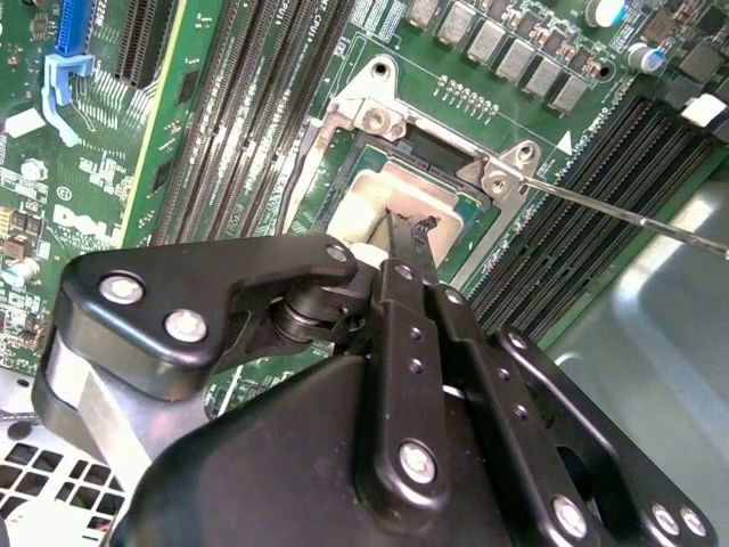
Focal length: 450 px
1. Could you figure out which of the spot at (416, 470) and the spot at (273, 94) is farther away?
spot at (273, 94)
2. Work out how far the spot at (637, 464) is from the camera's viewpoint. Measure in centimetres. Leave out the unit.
9.0
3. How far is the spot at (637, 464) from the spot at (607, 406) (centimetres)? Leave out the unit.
8.0
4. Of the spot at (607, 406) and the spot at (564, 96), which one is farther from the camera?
spot at (607, 406)
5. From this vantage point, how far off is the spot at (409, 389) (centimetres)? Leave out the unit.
7.6
